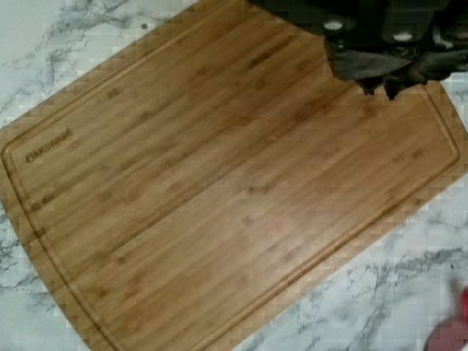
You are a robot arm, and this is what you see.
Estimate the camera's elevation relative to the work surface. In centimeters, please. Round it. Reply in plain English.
The camera is at 45 centimeters.
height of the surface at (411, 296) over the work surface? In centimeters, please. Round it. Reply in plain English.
Its height is 0 centimeters.
